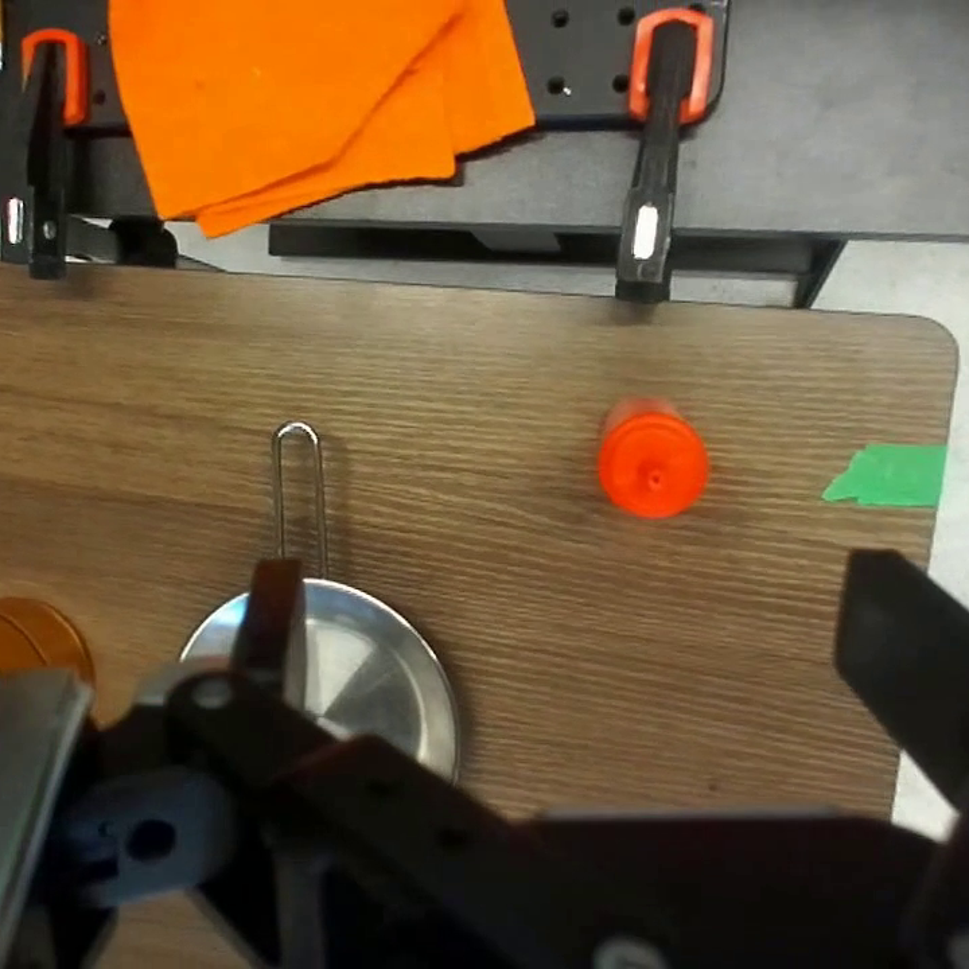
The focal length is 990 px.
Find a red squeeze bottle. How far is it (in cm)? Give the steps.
Position in the image: (653, 462)
Edge pixels: (599, 455), (708, 461)
Span in pixels = sqrt((708 - 599)^2 + (461 - 455)^2) = 109 px
True span ≈ 3.5 cm
Distance = focal length * true span / span in pixels = 990 * 3.5 / 109 = 31.8 cm
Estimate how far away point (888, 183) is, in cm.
37.3
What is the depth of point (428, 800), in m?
0.089
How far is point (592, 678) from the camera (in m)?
0.424
